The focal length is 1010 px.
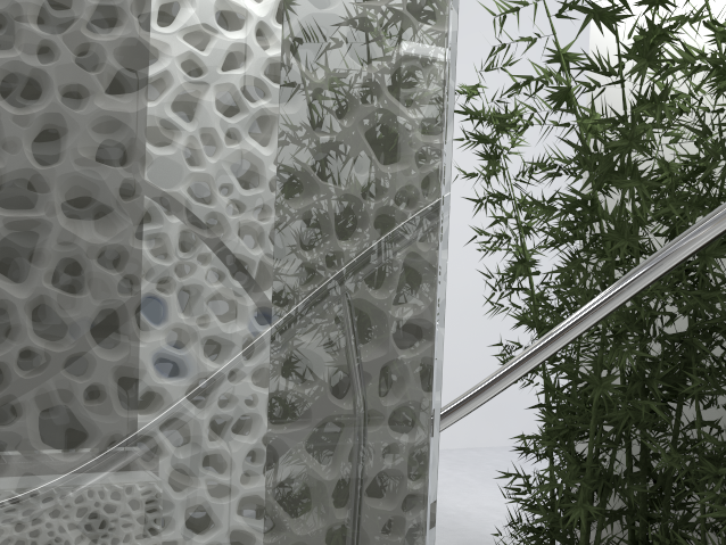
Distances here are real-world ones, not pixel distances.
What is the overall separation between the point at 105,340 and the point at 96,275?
0.30ft

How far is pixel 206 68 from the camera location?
4.90 feet

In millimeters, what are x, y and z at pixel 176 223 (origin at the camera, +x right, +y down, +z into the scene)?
(-264, -69, 1477)

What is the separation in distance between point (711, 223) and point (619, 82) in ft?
5.90

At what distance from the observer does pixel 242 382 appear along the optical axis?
1.52 metres

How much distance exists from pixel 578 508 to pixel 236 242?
2.85 metres

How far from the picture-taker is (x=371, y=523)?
1.61 m

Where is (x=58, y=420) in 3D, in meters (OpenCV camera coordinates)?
(-0.41, 0.20, 1.41)

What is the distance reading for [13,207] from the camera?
139cm

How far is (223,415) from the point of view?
151 cm

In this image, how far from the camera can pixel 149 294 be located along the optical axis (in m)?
1.46

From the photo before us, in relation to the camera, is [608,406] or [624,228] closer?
[624,228]

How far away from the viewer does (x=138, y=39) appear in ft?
4.77

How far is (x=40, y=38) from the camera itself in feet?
4.59

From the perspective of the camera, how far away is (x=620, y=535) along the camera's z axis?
5.58m

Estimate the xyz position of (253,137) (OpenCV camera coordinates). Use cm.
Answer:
(-16, -20, 152)

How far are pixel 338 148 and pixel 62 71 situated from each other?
411 mm

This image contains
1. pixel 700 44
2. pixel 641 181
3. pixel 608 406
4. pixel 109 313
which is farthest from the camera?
pixel 700 44

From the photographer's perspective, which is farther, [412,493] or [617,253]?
[617,253]

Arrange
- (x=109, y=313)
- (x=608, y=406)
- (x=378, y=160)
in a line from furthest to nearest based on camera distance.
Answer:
(x=608, y=406) → (x=378, y=160) → (x=109, y=313)

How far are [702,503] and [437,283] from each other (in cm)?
254

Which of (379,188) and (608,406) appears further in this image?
(608,406)

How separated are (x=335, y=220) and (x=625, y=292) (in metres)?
1.15
